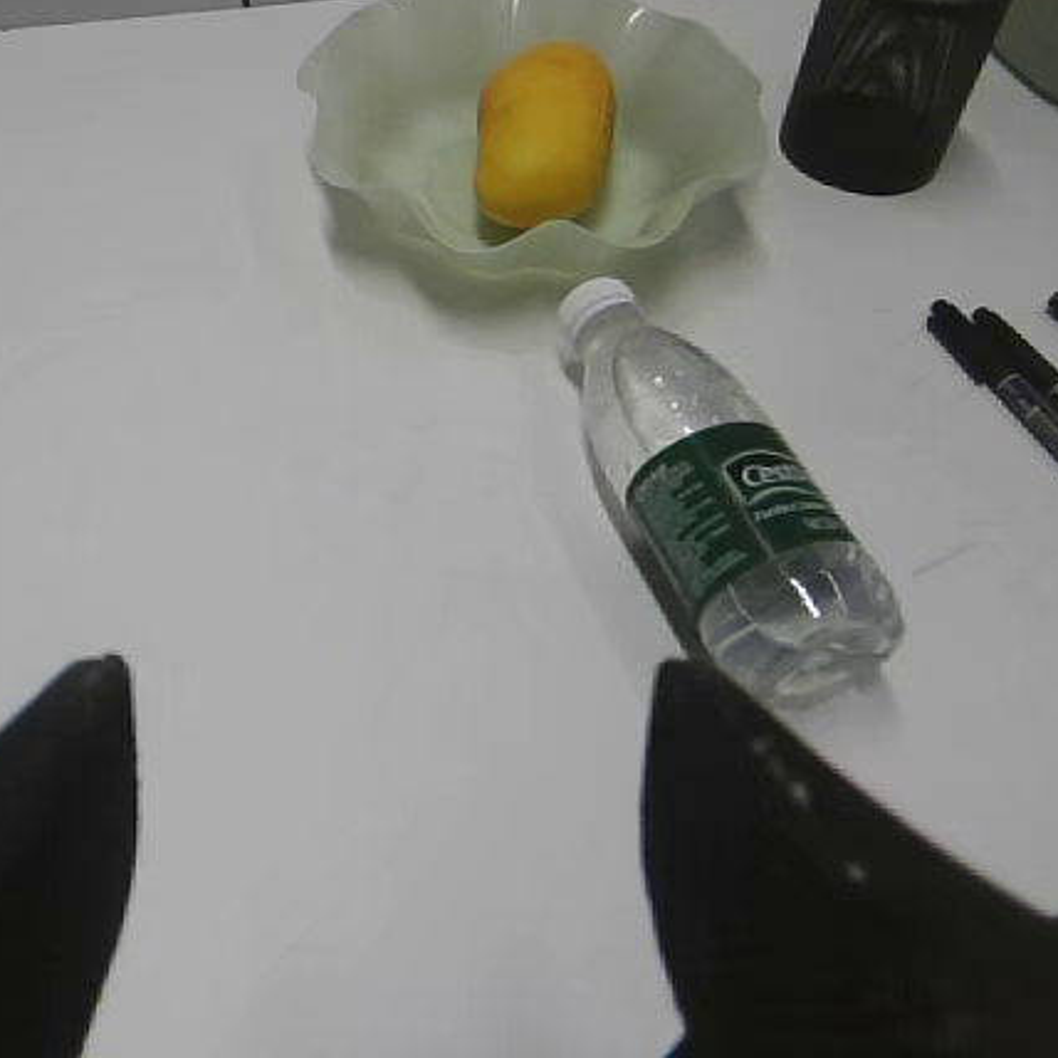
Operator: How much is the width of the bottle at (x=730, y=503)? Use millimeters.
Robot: Approximately 68 mm.
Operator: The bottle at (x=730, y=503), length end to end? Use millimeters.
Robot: It measures roughly 176 mm.
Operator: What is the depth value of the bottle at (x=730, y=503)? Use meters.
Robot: It's about 0.388 m away.
